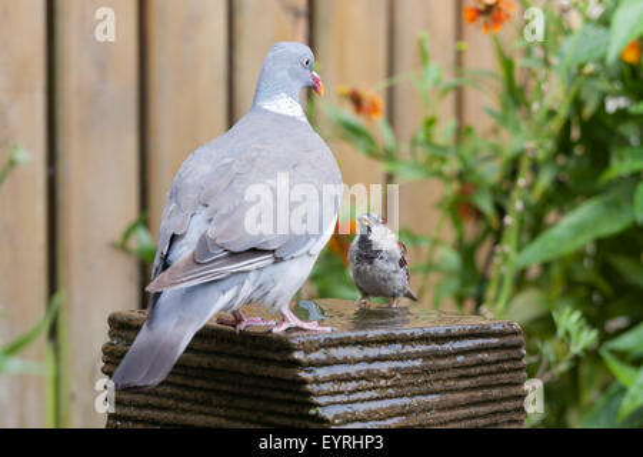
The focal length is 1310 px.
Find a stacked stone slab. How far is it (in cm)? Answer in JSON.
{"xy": [335, 374], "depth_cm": 105.0}
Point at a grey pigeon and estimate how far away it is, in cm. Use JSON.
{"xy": [223, 232], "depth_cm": 103.3}
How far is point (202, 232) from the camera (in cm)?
104.4
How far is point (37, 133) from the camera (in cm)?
157.3
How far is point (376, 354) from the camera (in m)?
1.077
